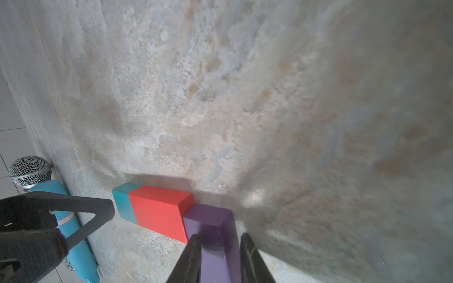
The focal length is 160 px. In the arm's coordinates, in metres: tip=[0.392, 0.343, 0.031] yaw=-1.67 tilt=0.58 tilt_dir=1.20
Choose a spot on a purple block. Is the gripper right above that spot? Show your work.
Purple block: at (210, 220)
Going straight down, the gripper lands at: (221, 239)
Gap right in the picture ≈ -0.007 m
Gap up in the picture ≈ 0.010 m
Picture right, in the arm's axes = (cos(yaw), sin(yaw)) = (cos(-1.67), sin(-1.67)) = (-0.099, -0.995)
Picture up, in the arm's axes = (-sin(yaw), cos(yaw)) = (0.995, -0.099)
Move = gap right * picture right + gap up * picture up = -0.007 * (-0.099, -0.995) + 0.010 * (0.995, -0.099) = (0.011, 0.006) m
New position = tip + move = (0.392, 0.343) + (0.011, 0.006) = (0.403, 0.349) m
Distance to move = sqrt(0.011^2 + 0.006^2) = 0.013 m
Lined up (within 0.02 m)? 0.013 < 0.02, so yes
